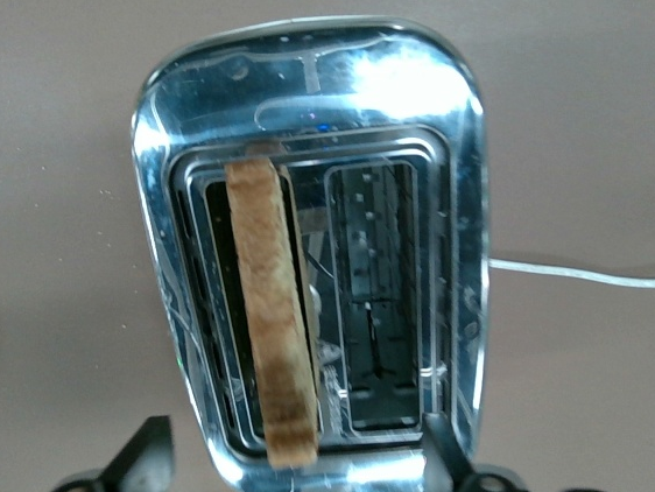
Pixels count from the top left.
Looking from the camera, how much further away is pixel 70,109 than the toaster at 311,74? 180 mm
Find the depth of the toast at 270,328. 168 mm
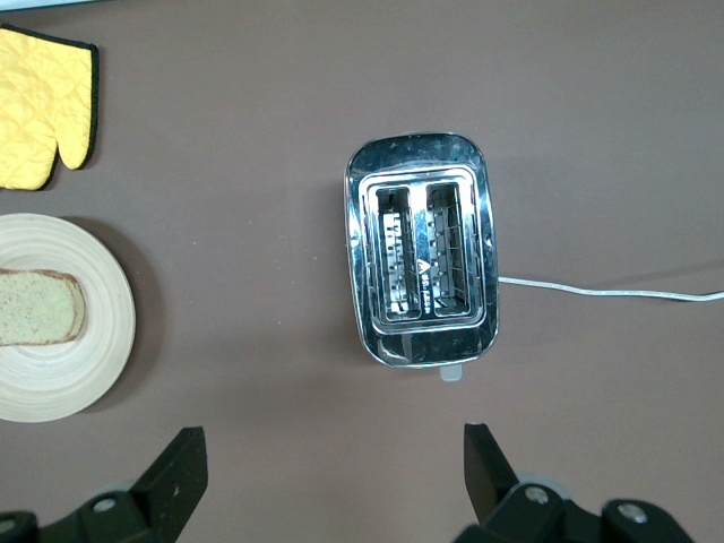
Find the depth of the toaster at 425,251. 460 mm
